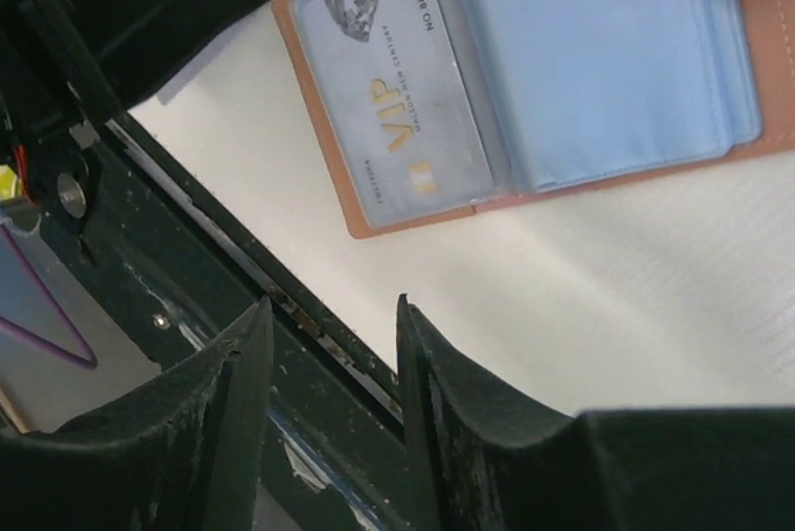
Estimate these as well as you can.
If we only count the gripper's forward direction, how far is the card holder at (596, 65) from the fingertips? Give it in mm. 60 mm.
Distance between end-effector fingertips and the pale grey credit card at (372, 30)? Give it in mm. 106 mm.
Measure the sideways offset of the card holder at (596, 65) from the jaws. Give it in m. Right: 0.076 m.
